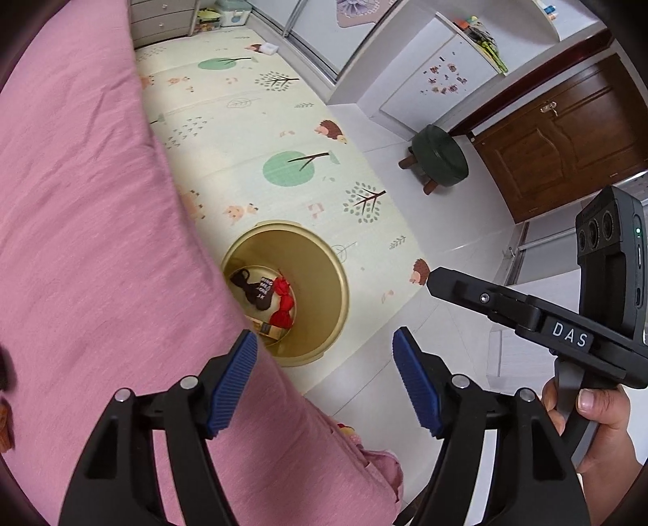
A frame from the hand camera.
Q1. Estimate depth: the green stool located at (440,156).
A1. 987 mm

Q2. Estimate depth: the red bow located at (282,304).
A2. 729 mm

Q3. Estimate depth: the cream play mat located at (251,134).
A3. 825 mm

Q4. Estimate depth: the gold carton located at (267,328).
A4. 672 mm

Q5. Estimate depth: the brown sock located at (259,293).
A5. 705 mm

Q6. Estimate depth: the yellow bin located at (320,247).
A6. 548 mm

